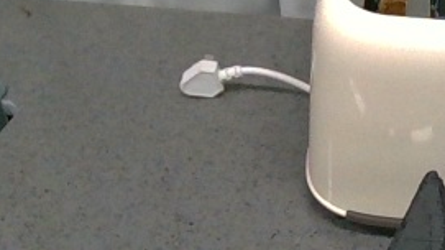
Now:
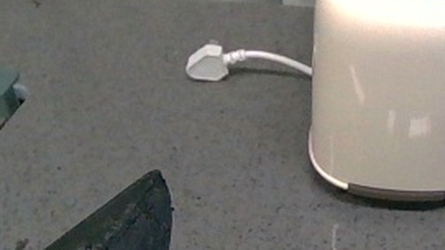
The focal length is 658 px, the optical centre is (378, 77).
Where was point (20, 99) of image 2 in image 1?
[8, 115]
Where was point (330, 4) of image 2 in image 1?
[329, 25]
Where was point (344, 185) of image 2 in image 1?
[342, 211]
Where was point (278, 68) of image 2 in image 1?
[275, 84]
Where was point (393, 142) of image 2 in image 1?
[393, 169]
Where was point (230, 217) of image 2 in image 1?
[223, 245]
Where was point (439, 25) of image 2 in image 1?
[443, 50]
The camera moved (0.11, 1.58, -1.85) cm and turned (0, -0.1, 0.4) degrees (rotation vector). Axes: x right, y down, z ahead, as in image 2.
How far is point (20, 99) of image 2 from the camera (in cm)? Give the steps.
In image 1: (8, 115)
Lens distortion: small
Without the rotation = (8, 115) rotated by (0, 0.1, -0.4) degrees = (10, 118)
Shift in y = 118 - 99 = 19 px
Pixels from centre = 118 - 77 = 41 px
Depth = (focal length × move down - pixels from centre × move ahead) / shift = (658 × 1.58 - 41 × (-1.85)) / 19 = (1039.64 - (-75.85)) / 19 = 1115.49 / 19 = 58.7 cm
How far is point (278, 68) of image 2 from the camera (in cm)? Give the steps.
In image 1: (275, 84)
Lens distortion: small
Without the rotation = (275, 84) rotated by (0, 0.1, -0.4) degrees = (276, 85)
Shift in y = 85 - 68 = 17 px
Pixels from centre = 85 - 77 = 8 px
Depth = (focal length × move down - pixels from centre × move ahead) / shift = (658 × 1.58 - 8 × (-1.85)) / 17 = (1039.64 - (-14.8)) / 17 = 1054.44 / 17 = 62.0 cm
